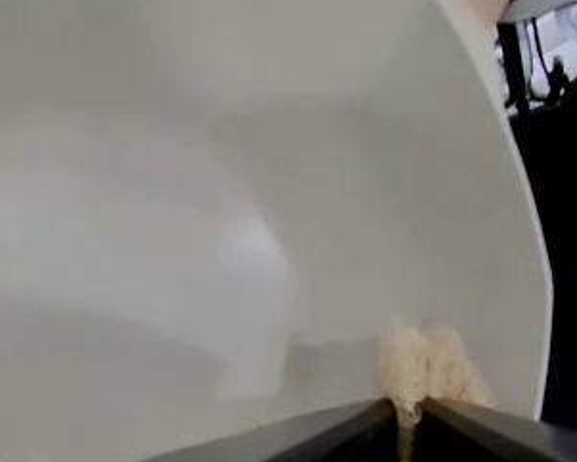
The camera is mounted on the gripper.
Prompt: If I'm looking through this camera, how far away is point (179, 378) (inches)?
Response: Approx. 4.8 inches.

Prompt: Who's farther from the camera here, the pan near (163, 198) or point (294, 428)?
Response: The pan near (163, 198).

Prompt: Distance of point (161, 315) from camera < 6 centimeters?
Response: No.

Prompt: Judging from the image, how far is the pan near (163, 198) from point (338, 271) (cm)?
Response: Approx. 8.7 centimeters.

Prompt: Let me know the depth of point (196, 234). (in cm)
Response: Approx. 13.7 centimeters.

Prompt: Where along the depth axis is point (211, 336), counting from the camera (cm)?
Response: Approx. 13.0 centimeters.

